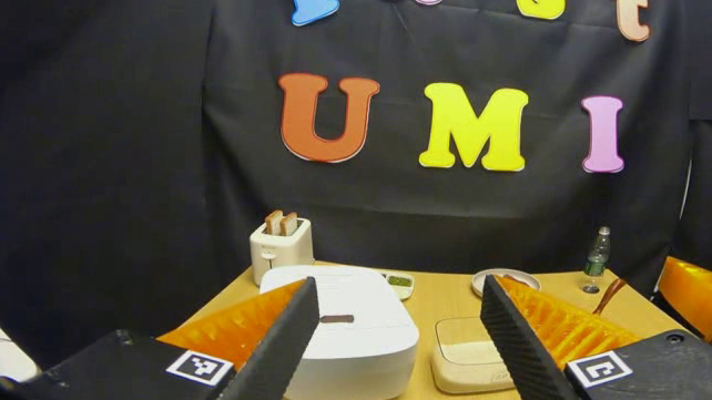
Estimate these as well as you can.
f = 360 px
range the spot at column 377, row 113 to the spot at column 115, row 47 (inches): 34
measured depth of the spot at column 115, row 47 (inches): 29
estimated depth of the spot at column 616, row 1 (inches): 31
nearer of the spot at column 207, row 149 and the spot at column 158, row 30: spot at column 158, row 30
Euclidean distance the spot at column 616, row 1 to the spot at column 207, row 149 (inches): 61
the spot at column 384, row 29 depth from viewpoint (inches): 41
